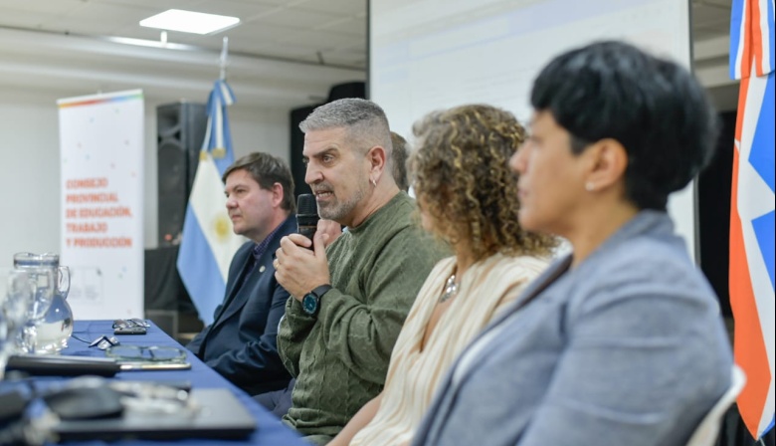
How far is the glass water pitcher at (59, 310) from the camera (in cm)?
177.4
